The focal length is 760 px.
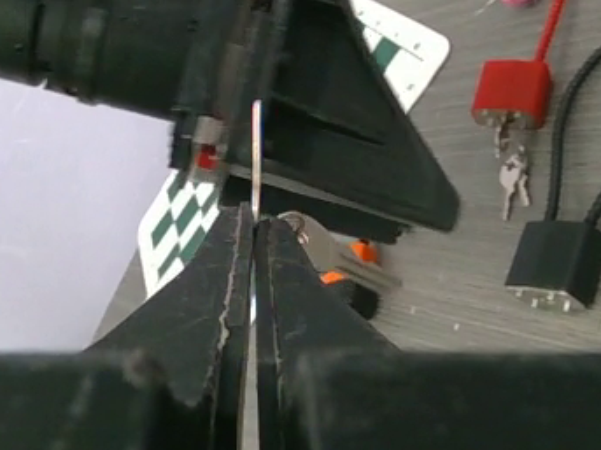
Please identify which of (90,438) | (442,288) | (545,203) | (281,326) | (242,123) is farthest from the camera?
(442,288)

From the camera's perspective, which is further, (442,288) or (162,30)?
(442,288)

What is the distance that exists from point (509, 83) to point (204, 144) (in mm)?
193

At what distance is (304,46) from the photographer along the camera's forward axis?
0.249 metres

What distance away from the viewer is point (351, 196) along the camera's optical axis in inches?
9.71

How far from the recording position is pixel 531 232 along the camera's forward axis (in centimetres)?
32.7

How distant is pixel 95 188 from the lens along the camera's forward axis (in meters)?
0.851

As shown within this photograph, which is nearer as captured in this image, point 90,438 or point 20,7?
point 90,438

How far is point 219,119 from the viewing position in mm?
246

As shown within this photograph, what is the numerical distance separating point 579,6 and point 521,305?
6.51 inches

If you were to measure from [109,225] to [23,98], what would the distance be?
0.558 ft

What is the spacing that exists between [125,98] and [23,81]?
3.8 cm

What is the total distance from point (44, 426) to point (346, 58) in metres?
0.231

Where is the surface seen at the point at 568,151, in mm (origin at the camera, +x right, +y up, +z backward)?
(124, 35, -356)

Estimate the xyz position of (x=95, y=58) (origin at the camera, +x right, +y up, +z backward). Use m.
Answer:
(-0.071, 0.058, -0.256)

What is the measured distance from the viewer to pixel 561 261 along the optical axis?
1.006 feet

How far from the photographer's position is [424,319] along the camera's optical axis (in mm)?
388

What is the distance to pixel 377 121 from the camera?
10.04 inches

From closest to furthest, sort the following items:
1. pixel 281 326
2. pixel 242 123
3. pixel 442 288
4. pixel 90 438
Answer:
pixel 90 438
pixel 281 326
pixel 242 123
pixel 442 288

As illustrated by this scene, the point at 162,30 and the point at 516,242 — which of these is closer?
the point at 162,30

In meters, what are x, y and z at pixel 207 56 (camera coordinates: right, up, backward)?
(-0.031, 0.056, -0.246)

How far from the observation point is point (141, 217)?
88.0cm

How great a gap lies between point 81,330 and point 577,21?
65.0 cm
